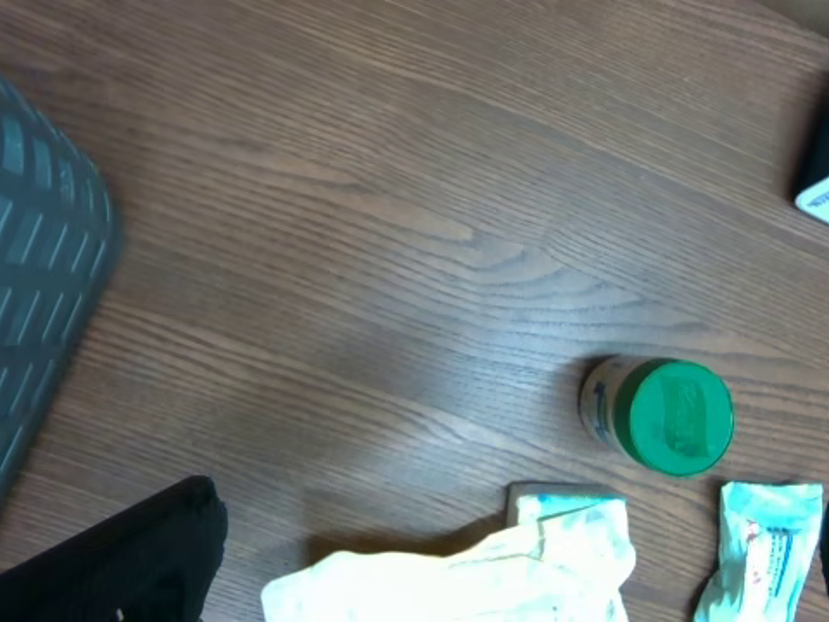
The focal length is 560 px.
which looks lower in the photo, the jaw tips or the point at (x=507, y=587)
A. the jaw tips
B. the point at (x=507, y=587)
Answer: B.
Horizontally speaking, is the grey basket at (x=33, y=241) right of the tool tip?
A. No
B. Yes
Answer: A.
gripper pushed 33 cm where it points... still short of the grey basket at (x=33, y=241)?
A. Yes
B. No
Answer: B.
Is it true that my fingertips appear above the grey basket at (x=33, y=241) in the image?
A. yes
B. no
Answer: B.
